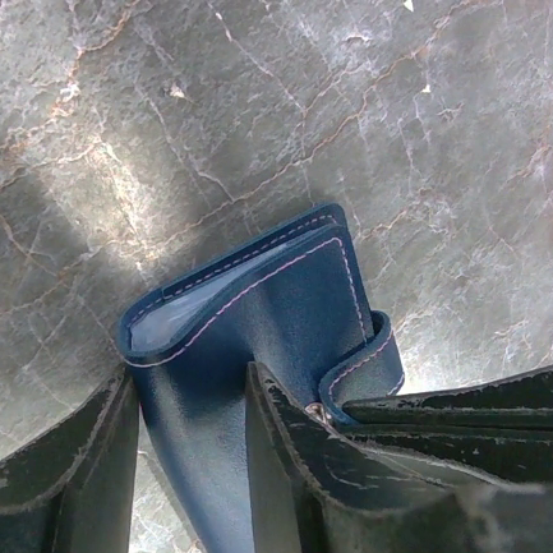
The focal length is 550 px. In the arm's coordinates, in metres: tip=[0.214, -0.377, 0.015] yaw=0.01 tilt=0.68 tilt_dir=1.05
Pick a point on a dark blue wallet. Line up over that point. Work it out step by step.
Dark blue wallet: pixel (270, 307)
Where the gripper would land: (190, 377)
Gap right in the image ≈ 0.019 m
Gap up in the image ≈ 0.020 m
Image right, in the arm's axes = (cos(yaw), sin(yaw)) = (cos(0.01), sin(0.01)) = (1.000, 0.010)
Image up, in the arm's axes = (-sin(yaw), cos(yaw)) = (-0.010, 1.000)
Move = gap right · image right + gap up · image up = 0.019 · (1.000, 0.010) + 0.020 · (-0.010, 1.000) = (0.019, 0.020) m
Goal = tip + move = (0.214, -0.377) + (0.019, 0.020) = (0.233, -0.357) m
Length of the move = √(0.019² + 0.020²) = 0.028 m
Lined up to begin with (within 0.02 m)? 0.028 ≥ 0.02, so no
